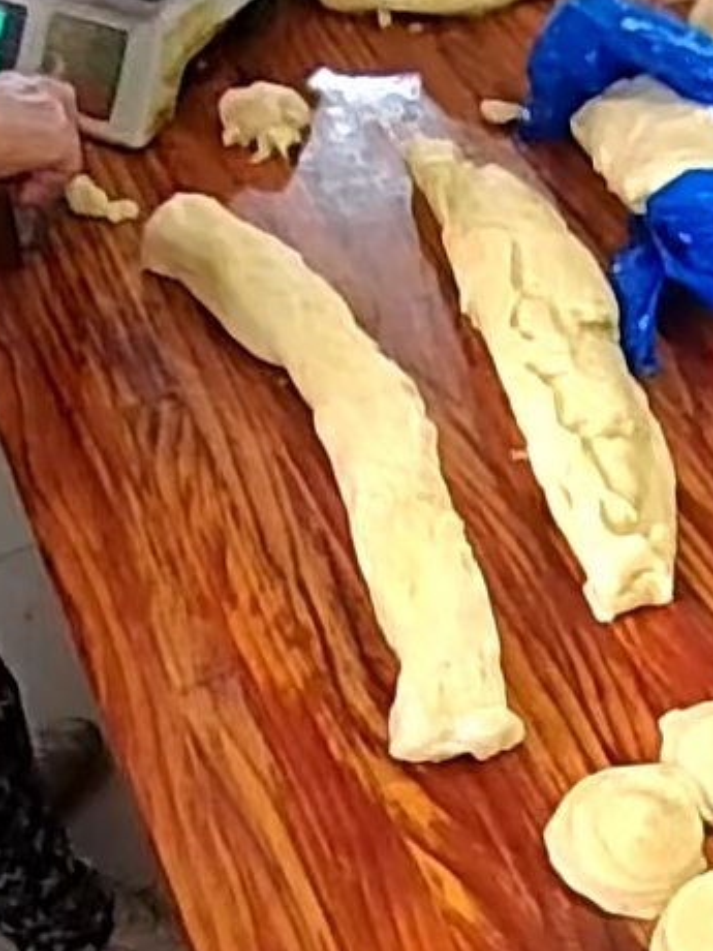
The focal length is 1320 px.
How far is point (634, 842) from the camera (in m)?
0.690
